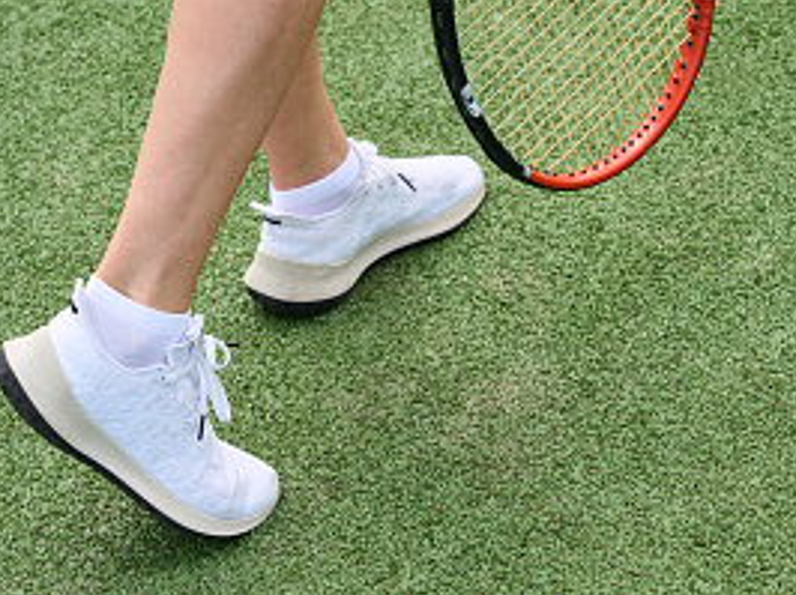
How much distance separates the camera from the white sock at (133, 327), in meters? about 1.833 meters
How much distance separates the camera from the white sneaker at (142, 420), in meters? about 1.876 meters
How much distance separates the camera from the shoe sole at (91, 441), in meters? about 1.878 meters
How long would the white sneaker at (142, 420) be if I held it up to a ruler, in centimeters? about 26.0 centimeters
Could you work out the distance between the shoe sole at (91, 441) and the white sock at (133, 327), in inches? about 4.7 inches
